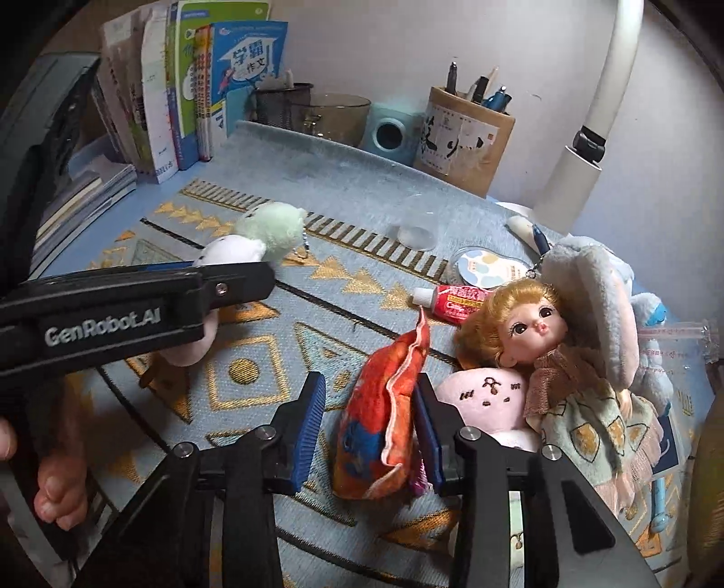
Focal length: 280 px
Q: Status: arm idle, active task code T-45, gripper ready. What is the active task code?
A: The active task code is T-45.
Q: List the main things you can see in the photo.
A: There are books, a pen holder, a doll, several soft toys, a red tube, a red pouch and black gripper parts.
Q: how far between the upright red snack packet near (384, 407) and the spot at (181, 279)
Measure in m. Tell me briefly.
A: Close to 0.088m.
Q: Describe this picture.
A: A black gripper reaches around a red pouch on a patterned cloth, with toys to the right and books and a pen holder at the back.
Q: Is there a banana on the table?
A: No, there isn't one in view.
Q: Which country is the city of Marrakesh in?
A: Marrakesh is in Morocco.
